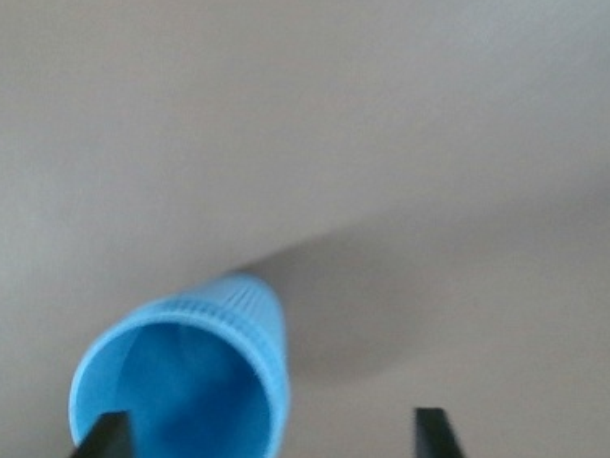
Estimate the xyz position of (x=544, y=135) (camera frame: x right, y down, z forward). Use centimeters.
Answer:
(13.0, -5.1, 33.6)

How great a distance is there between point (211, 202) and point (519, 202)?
6.78 inches

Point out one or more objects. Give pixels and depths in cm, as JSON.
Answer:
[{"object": "cup", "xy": [184, 405], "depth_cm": 32.2}]

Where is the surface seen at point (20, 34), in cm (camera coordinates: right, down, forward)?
(-16.1, -11.0, 35.1)

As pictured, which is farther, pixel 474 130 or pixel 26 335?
pixel 26 335

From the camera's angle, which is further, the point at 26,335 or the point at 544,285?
the point at 26,335

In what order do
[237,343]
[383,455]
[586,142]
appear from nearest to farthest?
[237,343], [586,142], [383,455]

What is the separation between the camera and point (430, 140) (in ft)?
1.122

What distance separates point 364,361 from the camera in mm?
367

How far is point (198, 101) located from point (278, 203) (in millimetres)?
72

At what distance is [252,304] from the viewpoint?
0.299 m

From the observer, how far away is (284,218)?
35.6 centimetres

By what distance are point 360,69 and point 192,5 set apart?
0.324 feet

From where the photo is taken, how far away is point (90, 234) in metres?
0.368

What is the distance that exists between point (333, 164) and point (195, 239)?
90 mm

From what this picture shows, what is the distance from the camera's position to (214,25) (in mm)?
341

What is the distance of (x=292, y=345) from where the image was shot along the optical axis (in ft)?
1.211

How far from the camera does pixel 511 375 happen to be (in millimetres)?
360
